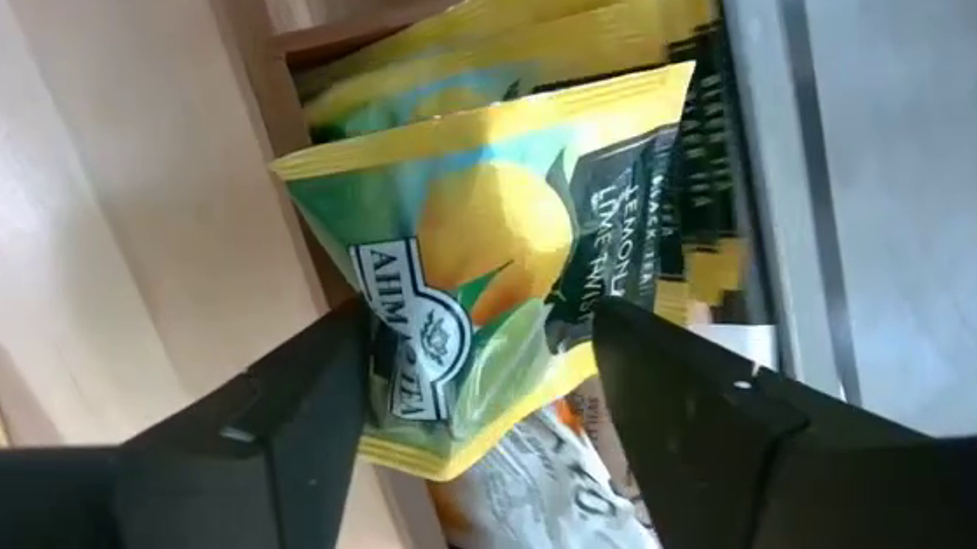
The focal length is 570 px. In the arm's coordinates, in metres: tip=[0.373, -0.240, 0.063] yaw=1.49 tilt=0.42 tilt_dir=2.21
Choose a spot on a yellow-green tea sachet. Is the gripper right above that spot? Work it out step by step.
Yellow-green tea sachet: pixel (495, 252)
Going straight down, the gripper lands at: (497, 329)
Offset right in the image ≈ -0.007 m
Offset up in the image ≈ 0.017 m
Image right, in the arm's axes = (cos(yaw), sin(yaw)) = (cos(1.49), sin(1.49)) = (0.081, 0.997)
Image up, in the arm's axes = (-sin(yaw), cos(yaw)) = (-0.997, 0.081)
Move = offset right × image right + offset up × image up = -0.007 × (0.081, 0.997) + 0.017 × (-0.997, 0.081) = (-0.018, -0.006) m
Target = tip + move = (0.373, -0.240) + (-0.018, -0.006) = (0.355, -0.246) m
Length of the move = √((-0.018)² + (-0.006)²) = 0.019 m
Lined up (within 0.02 m)? 0.019 < 0.02, so yes
